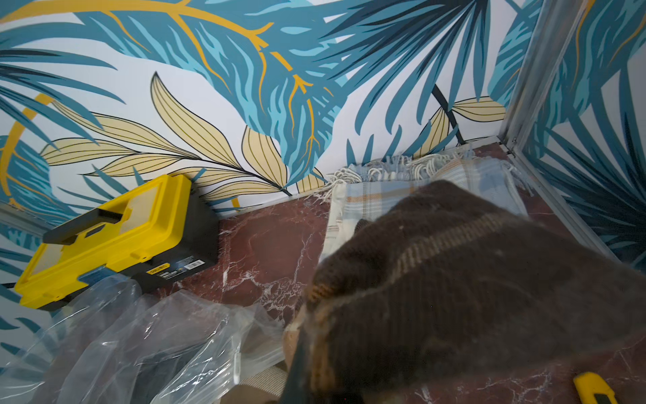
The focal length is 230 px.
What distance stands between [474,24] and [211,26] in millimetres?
413

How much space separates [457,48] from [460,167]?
7.43 inches

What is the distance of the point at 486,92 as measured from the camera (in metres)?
0.446

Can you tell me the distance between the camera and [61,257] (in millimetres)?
459

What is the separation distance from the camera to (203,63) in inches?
14.88

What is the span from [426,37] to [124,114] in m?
0.557

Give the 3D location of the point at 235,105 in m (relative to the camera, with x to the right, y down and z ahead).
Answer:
(-0.157, -0.167, 0.432)

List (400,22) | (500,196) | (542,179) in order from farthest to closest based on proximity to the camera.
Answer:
1. (542,179)
2. (500,196)
3. (400,22)

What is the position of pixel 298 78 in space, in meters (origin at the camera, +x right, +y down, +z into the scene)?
(-0.034, -0.200, 0.405)

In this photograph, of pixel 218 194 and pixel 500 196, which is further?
pixel 218 194

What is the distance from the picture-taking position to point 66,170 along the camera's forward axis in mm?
511

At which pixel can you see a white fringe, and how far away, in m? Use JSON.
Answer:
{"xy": [428, 166], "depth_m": 0.465}

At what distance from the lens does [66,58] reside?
35.7 cm

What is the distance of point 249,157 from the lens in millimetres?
522

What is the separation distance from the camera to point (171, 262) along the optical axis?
1.618 feet

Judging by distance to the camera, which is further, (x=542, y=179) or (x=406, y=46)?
(x=542, y=179)

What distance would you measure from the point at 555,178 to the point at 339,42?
1.568 ft

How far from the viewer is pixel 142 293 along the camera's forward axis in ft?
1.820
